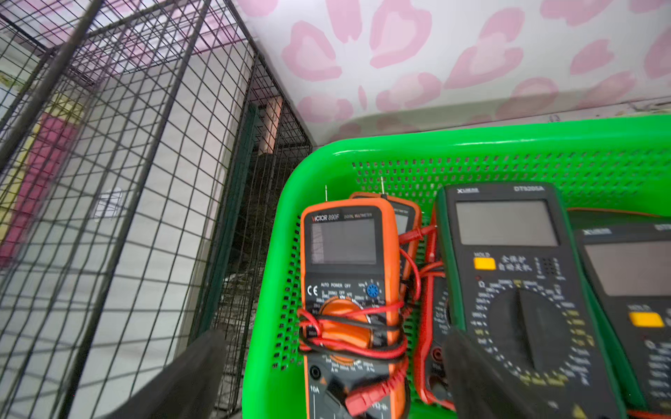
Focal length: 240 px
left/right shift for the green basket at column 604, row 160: Right by 209 millimeters.
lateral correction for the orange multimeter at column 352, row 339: Right.
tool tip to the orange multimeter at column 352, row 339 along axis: 48 millimeters.
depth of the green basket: 181 millimeters.
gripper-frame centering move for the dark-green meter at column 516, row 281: Right by 123 millimeters, then down by 23 millimeters.
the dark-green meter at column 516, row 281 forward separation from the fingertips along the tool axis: 60 millimeters.
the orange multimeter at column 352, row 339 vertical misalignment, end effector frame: Down by 63 millimeters.
